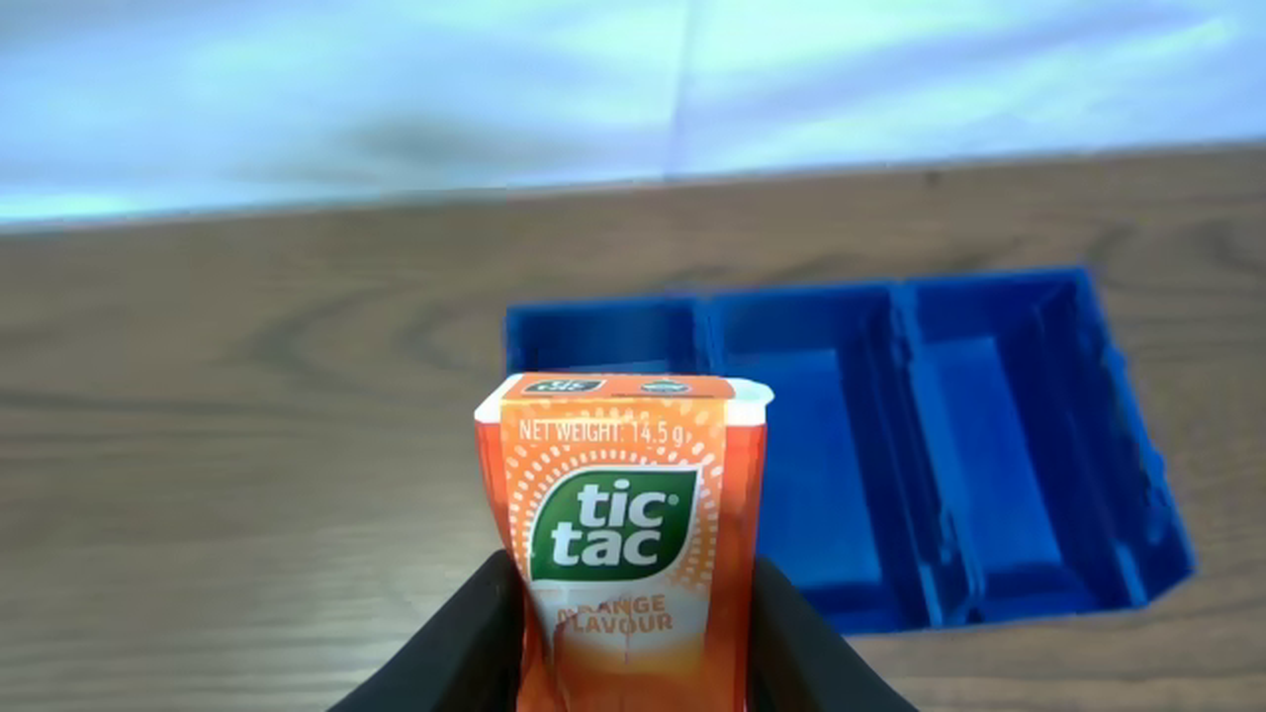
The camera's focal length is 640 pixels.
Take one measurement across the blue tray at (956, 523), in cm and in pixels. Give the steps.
Physical span: about 17.0 cm
Edge pixels: (837, 286), (861, 631)
Span in pixels = sqrt((861 - 837)^2 + (631 - 286)^2) = 346 px
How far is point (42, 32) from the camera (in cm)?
28.2
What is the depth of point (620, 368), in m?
0.37
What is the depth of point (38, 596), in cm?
33.7
